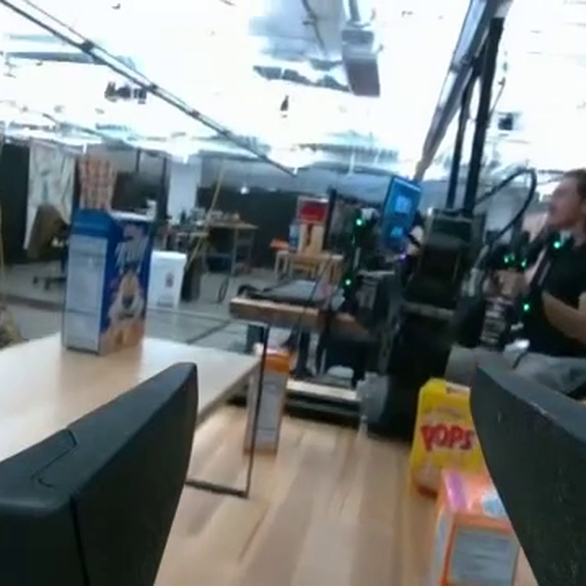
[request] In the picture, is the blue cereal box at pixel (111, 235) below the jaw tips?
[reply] No.
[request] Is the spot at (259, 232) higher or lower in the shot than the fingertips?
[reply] Higher.
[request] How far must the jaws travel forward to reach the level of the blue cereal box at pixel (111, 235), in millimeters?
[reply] About 340 mm.
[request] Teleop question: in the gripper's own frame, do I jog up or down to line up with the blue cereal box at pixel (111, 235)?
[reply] Down.
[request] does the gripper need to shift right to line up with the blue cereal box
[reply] No.
